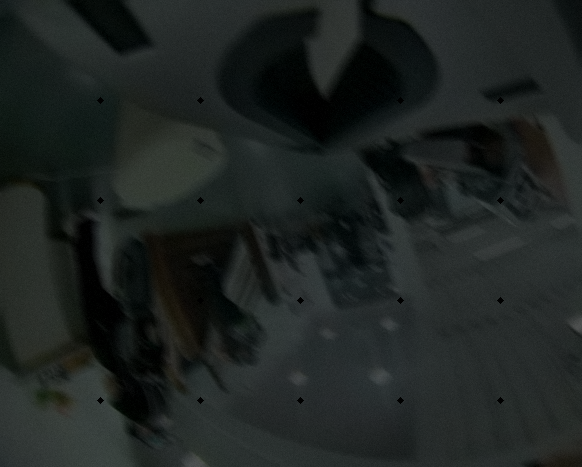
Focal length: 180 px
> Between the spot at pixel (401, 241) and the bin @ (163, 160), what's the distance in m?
3.02 m
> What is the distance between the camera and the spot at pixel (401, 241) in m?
2.58 m
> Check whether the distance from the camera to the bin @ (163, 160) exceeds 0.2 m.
yes
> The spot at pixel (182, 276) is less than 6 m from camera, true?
yes
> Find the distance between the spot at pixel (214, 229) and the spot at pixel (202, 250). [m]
0.36 m
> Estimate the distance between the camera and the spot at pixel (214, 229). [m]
2.66 m
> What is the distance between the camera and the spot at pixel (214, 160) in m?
0.49 m
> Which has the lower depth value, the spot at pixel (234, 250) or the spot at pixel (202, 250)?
the spot at pixel (202, 250)
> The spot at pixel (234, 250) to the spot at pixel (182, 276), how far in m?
0.98 m
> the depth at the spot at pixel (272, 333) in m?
3.18 m
